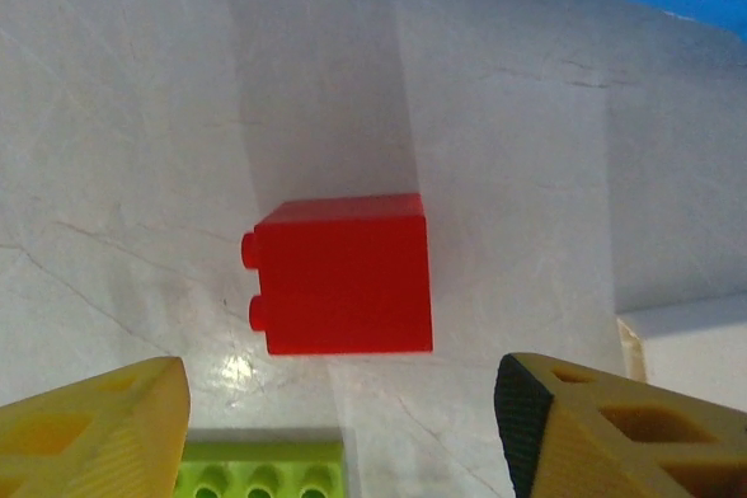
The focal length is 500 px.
For the cream lego at (684, 339) to get to the lime lego at (264, 463), it must be dragged across the image to the left.
In the photo, the red lego at (341, 276) appears, relative to the cream lego at (684, 339), more to the left.
best vertical move in the frame to get closer to the lime lego at (264, 463): down
